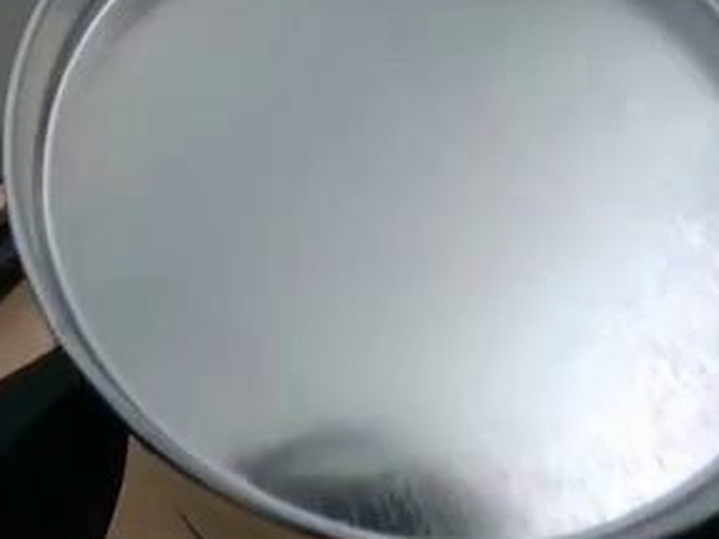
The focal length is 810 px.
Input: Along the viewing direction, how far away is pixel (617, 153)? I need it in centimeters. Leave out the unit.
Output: 7.2
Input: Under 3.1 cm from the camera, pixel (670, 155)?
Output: no
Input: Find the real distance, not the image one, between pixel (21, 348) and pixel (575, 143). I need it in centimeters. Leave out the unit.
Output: 28.9
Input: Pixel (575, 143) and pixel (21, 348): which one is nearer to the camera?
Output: pixel (575, 143)
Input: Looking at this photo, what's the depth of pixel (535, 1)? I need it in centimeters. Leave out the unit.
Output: 7.8
